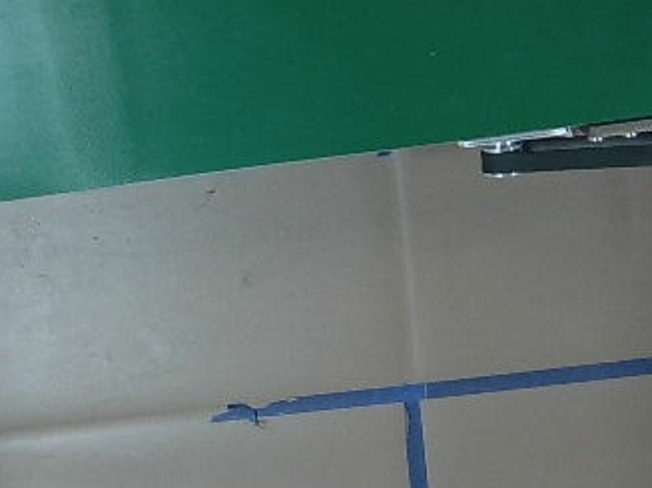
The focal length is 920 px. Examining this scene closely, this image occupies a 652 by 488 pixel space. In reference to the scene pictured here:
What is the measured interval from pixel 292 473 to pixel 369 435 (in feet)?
0.17

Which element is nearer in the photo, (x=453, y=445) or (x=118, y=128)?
(x=118, y=128)

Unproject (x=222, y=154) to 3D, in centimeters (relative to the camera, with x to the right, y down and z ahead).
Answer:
(-4.5, -3.9, 40.1)

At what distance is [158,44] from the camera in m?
0.39

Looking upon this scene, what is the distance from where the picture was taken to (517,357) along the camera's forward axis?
1.697 feet

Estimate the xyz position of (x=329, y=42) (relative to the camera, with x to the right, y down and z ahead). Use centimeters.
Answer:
(0.2, -8.5, 38.5)

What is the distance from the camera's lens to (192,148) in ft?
1.31

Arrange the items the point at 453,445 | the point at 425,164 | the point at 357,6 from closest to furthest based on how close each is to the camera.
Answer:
the point at 357,6
the point at 425,164
the point at 453,445

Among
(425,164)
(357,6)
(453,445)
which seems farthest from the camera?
(453,445)

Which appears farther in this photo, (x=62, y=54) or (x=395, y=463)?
(x=395, y=463)

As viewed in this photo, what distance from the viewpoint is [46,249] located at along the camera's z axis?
0.49m

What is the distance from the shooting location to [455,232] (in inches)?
19.35

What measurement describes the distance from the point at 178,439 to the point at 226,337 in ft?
0.23

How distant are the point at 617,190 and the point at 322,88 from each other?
184 mm

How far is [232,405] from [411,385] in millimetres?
102

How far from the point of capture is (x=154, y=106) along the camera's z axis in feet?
1.29

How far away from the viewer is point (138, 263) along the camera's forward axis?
1.630 feet

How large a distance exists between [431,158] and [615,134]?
0.331 feet

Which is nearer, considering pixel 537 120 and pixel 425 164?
pixel 537 120

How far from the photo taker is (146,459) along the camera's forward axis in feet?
1.77

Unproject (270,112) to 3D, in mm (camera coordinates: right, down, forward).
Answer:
(-24, -57, 395)

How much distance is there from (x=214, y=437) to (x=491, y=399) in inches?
6.24

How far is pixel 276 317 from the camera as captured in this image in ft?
1.67
